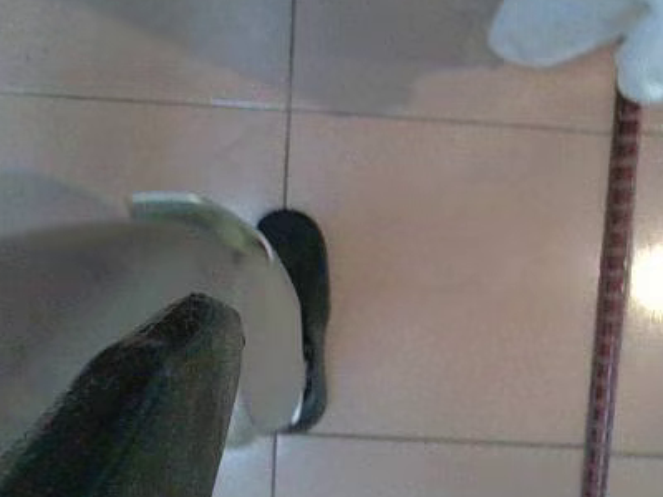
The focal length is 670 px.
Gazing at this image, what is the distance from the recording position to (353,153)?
0.614m

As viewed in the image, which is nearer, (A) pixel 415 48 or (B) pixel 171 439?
(B) pixel 171 439

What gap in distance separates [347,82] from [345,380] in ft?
0.895

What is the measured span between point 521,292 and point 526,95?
0.178 m

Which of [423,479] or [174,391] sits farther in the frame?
[423,479]

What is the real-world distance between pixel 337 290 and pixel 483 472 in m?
0.224

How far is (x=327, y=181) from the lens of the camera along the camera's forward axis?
0.618m

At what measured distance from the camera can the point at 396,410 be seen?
24.59 inches

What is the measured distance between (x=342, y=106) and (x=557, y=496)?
419 millimetres

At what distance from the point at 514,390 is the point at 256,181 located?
0.308 metres

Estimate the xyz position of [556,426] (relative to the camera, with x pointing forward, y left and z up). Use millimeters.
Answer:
(611, -212, -169)

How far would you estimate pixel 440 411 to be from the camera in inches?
24.45

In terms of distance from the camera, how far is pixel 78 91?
0.619m

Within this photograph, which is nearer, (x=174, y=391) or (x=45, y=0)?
(x=174, y=391)

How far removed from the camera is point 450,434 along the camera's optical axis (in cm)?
62.1

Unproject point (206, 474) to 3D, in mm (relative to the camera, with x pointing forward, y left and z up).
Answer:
(89, 17, -30)

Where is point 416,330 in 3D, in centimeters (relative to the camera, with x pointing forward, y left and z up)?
(61.9, -7.9, -7.6)

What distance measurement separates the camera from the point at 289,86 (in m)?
0.610

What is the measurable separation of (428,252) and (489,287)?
65 millimetres

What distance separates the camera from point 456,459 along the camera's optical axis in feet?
2.037

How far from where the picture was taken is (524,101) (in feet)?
1.946
